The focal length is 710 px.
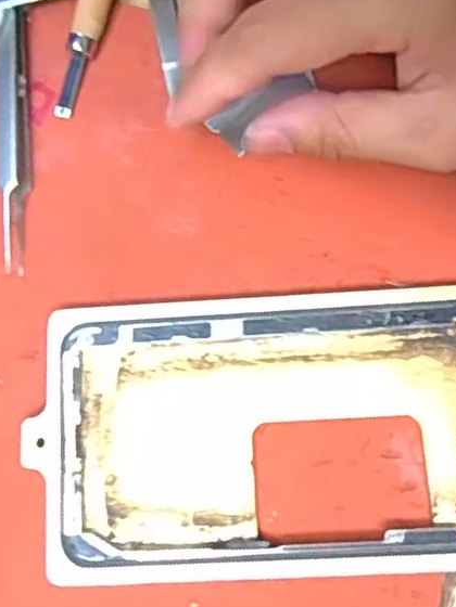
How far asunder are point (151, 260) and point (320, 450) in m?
0.09

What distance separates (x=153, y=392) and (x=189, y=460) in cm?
2.4

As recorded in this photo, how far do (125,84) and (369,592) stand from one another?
0.19 meters

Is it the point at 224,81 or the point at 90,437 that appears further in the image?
the point at 90,437

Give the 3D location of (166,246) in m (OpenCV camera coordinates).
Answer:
(-0.022, -0.020, 0.248)

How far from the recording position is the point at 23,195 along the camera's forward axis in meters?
0.25

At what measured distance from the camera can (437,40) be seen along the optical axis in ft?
0.63

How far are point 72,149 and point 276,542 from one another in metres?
0.15

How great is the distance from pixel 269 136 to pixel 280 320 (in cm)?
6.1

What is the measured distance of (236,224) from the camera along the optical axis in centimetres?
24.8

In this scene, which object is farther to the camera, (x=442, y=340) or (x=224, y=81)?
(x=442, y=340)

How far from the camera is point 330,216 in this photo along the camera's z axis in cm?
24.8

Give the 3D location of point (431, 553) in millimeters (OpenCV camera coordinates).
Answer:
(61, 74, 225)

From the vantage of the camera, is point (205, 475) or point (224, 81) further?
point (205, 475)

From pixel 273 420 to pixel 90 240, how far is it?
0.09m

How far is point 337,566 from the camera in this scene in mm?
225

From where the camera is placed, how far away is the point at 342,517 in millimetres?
234

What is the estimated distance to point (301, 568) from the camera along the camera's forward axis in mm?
225

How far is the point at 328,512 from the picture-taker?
0.770 feet

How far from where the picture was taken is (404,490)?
23.5cm

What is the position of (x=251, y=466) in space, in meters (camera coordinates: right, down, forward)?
(0.007, 0.052, 0.236)
